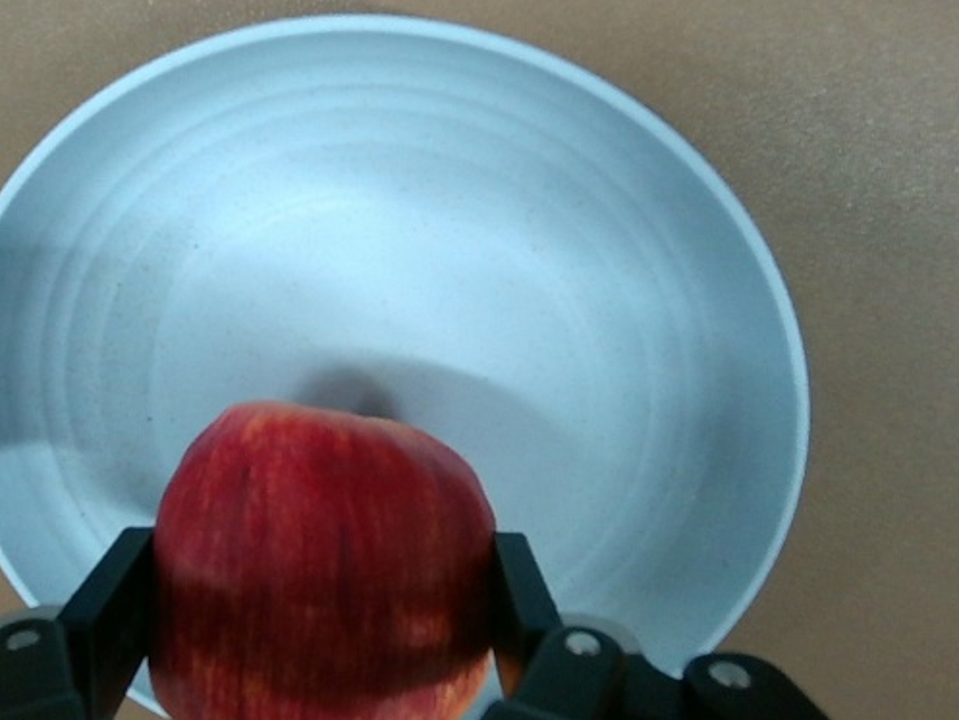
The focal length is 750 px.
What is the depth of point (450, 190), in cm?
17.2
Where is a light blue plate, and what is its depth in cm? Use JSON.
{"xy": [413, 221], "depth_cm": 17.6}
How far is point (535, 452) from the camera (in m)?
0.195
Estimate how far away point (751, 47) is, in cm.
16.1
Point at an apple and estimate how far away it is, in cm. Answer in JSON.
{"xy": [323, 539], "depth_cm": 13.0}
